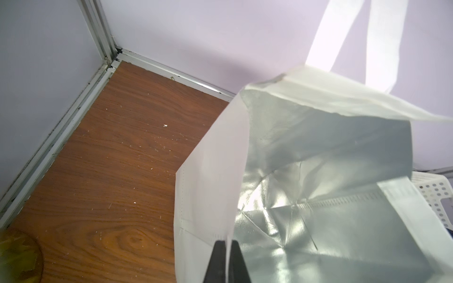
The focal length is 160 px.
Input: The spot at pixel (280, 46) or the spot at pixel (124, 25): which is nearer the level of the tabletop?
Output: The spot at pixel (124, 25)
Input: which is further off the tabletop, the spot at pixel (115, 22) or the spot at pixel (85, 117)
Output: The spot at pixel (115, 22)
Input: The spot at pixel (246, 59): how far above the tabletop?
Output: 10.5 cm
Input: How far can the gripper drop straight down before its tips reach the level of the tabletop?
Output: 25.5 cm
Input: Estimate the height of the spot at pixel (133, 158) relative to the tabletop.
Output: 0.0 cm
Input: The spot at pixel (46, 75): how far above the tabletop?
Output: 5.1 cm
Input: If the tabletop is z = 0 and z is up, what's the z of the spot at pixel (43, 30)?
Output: 10.4 cm
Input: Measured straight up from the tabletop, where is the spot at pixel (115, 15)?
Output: 6.9 cm
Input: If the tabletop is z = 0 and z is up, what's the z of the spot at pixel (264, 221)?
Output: 5.7 cm
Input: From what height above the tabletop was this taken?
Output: 35.8 cm
